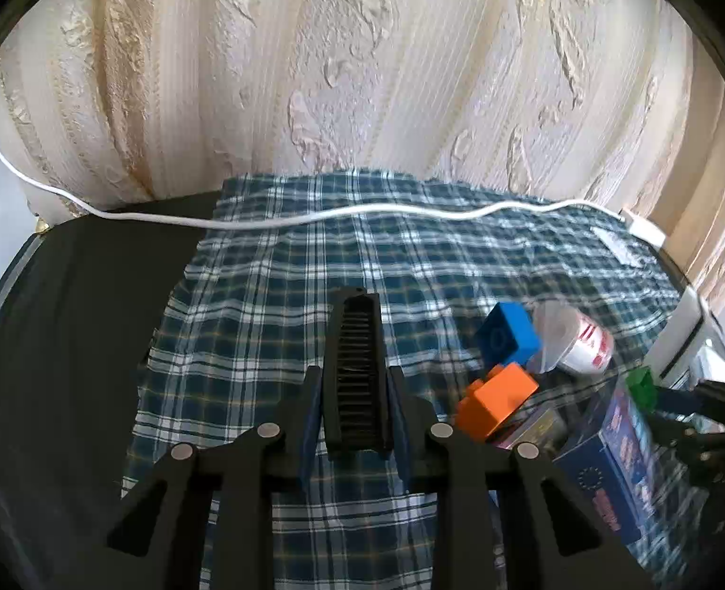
Q: Identify whichever of the surface at (481,231) and the surface at (313,475) lies farther from the camera.
A: the surface at (481,231)
Q: distance camera the surface at (151,270)
Roughly is fine.
A: 18 cm
Q: What's the camera depth reading for the surface at (304,112)? Roughly is fine.
A: 24 cm
